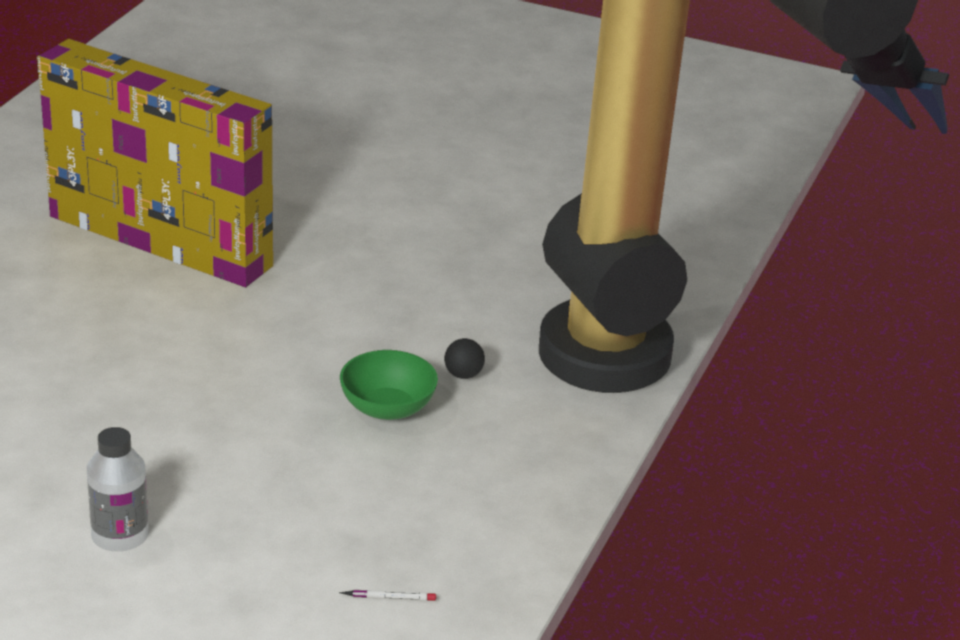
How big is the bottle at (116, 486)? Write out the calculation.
True size ≈ 12.0 cm
Endpoints: (113, 427), (121, 551)
Apparent size = sqrt((121 - 113)^2 + (551 - 427)^2) = 124 px
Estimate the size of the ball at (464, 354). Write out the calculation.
True size ≈ 4.1 cm
Endpoints: (464, 338), (464, 378)
Apparent size = 378 - 338 = 40 px
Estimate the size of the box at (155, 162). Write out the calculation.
True size ≈ 28.2 cm
Endpoints: (43, 126), (272, 200)
Apparent size = sqrt((272 - 43)^2 + (200 - 126)^2) = 241 px
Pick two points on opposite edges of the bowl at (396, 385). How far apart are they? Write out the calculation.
True size ≈ 9.7 cm
Endpoints: (341, 385), (436, 385)
Apparent size = 436 - 341 = 95 px
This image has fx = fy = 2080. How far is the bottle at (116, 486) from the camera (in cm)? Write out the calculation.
Depth = focal length * true size / apparent size = 2080 * 12.0 / 124 = 201.3 cm
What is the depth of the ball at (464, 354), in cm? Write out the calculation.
Depth = focal length * true size / apparent size = 2080 * 4.1 / 40 = 213.2 cm
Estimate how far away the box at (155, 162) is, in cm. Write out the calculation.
Depth = focal length * true size / apparent size = 2080 * 28.2 / 241 = 243.4 cm
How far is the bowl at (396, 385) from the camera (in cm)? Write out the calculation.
Depth = focal length * true size / apparent size = 2080 * 9.7 / 95 = 212.4 cm
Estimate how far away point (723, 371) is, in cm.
365.0
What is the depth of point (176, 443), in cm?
205.6
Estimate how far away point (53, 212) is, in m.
2.394
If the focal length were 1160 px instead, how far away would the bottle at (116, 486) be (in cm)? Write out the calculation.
Depth = focal length * true size / apparent size = 1160 * 12.0 / 124 = 112.3 cm
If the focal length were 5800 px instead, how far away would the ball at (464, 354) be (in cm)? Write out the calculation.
Depth = focal length * true size / apparent size = 5800 * 4.1 / 40 = 594.5 cm
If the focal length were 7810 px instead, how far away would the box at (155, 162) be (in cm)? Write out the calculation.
Depth = focal length * true size / apparent size = 7810 * 28.2 / 241 = 913.9 cm
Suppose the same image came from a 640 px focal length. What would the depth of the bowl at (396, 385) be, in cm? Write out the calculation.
Depth = focal length * true size / apparent size = 640 * 9.7 / 95 = 65.3 cm
